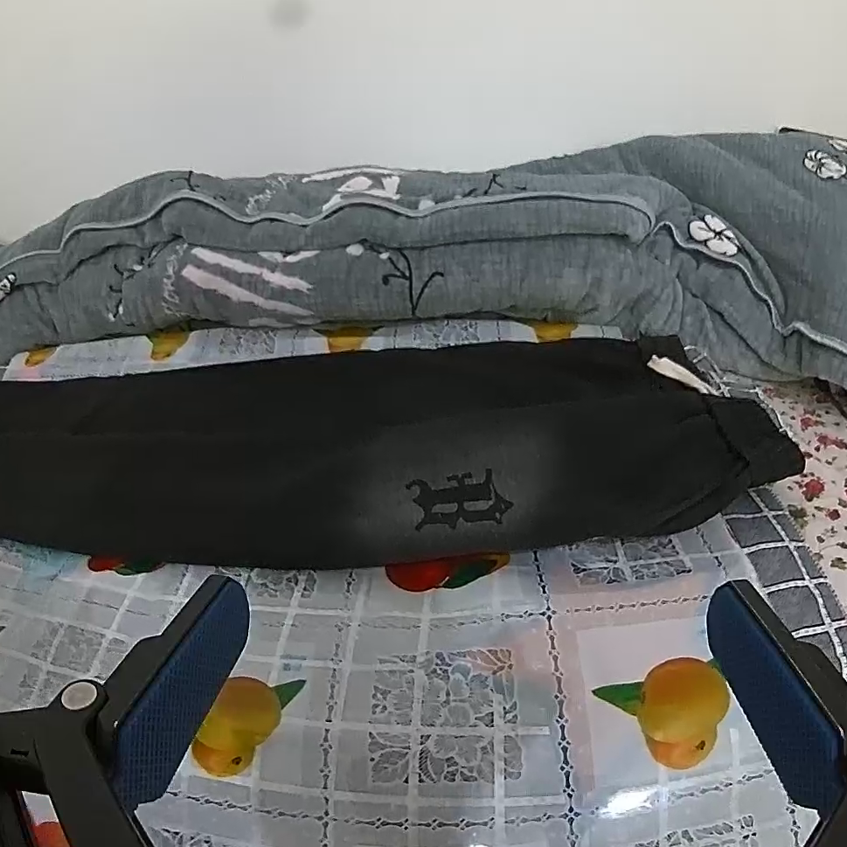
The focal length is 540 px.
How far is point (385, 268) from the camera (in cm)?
58.0
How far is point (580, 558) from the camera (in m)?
0.344
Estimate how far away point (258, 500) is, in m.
0.367
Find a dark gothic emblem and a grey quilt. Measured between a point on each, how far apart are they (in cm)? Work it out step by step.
Dark gothic emblem: at (461, 501), depth ≈ 35.9 cm
Grey quilt: at (382, 252), depth ≈ 58.4 cm
Difference across the image ≈ 26.7 cm
Depth difference = 58.4 − 35.9 = 22.5 cm
Straight-line distance = √(difference across the image² + depth difference²) = √(26.7² + 22.5²) = 34.9 cm
